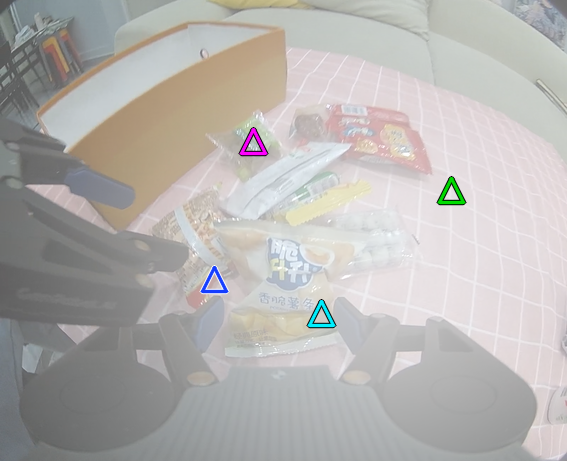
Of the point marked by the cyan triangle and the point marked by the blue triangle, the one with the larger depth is the point marked by the blue triangle.
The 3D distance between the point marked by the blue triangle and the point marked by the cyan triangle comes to 0.095 m.
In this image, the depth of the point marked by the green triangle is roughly 0.266 m.
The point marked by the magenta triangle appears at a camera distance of 0.259 m.
